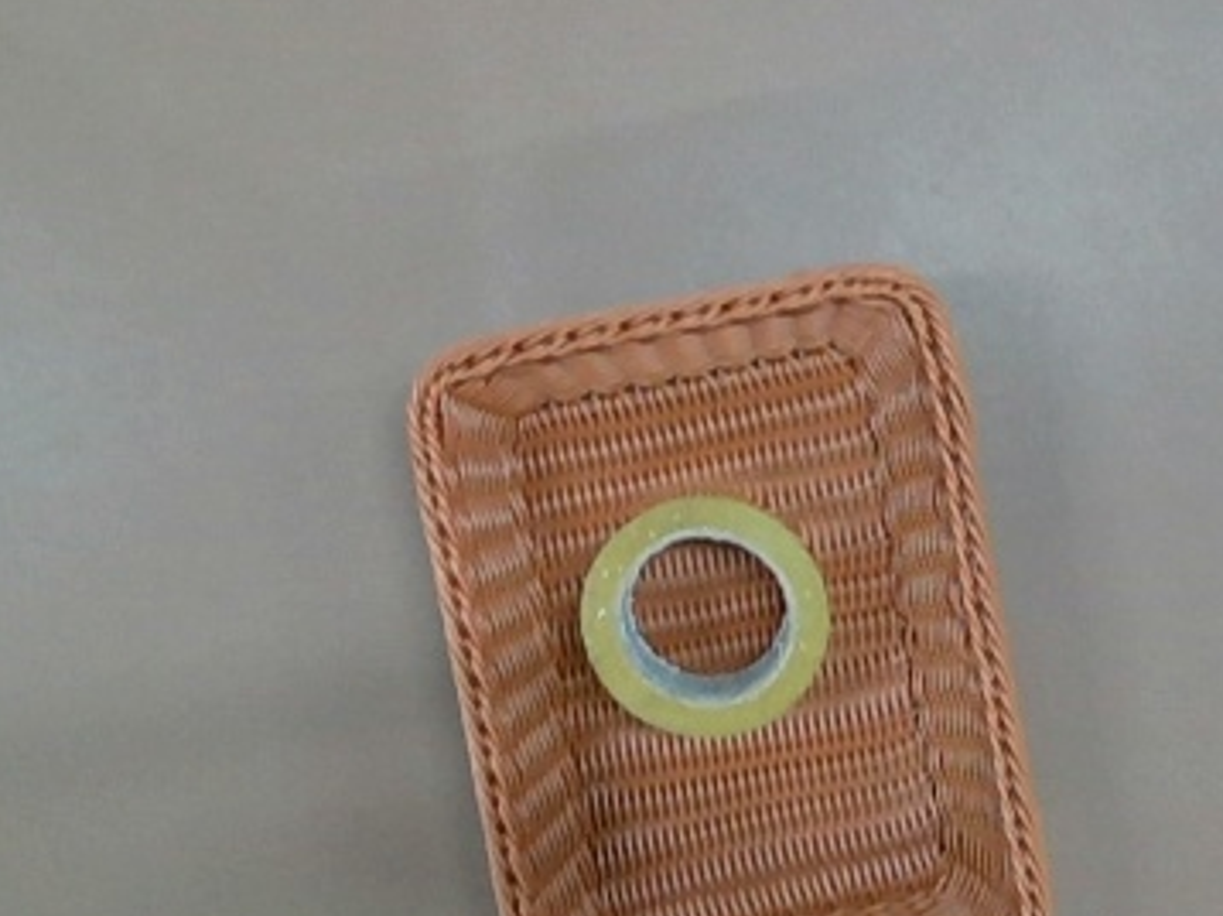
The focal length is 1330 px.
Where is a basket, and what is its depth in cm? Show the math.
Position in the image: (818, 876)
Edge pixels: (464, 727), (997, 623)
Span in the image = sqrt((997 - 464)^2 + (727 - 623)^2) = 543 px
Physical span: about 24.6 cm
Distance = focal length * physical span / span in the image = 1330 * 24.6 / 543 = 60.3 cm
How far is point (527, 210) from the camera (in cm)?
64.1
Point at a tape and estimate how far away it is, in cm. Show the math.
Position in the image: (674, 698)
Edge pixels: (582, 616), (828, 616)
Span in the image = 828 - 582 = 246 px
Physical span: about 11.4 cm
Distance = focal length * physical span / span in the image = 1330 * 11.4 / 246 = 61.6 cm
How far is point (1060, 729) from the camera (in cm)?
64.7
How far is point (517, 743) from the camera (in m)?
0.622
